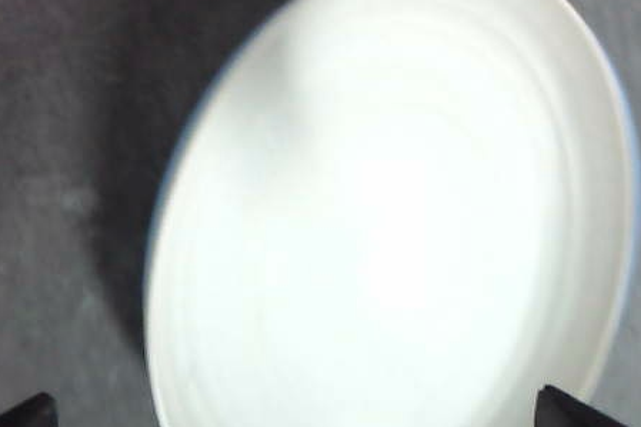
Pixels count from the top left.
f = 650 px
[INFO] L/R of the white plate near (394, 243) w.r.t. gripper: Right.
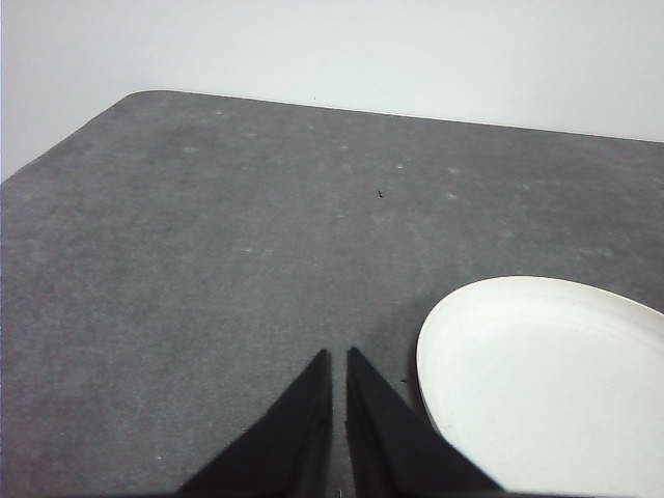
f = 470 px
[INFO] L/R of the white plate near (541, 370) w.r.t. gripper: Right.
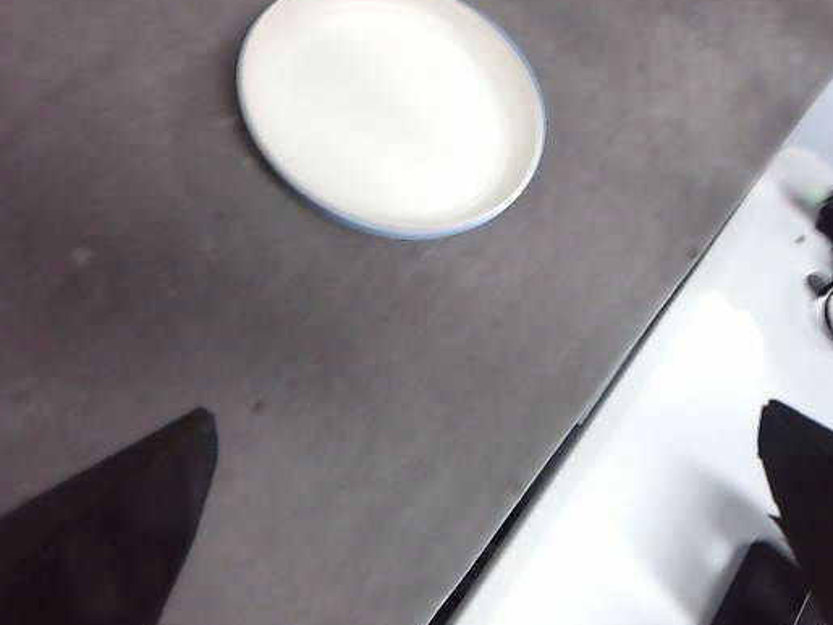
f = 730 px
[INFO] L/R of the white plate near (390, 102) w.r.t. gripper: Left.
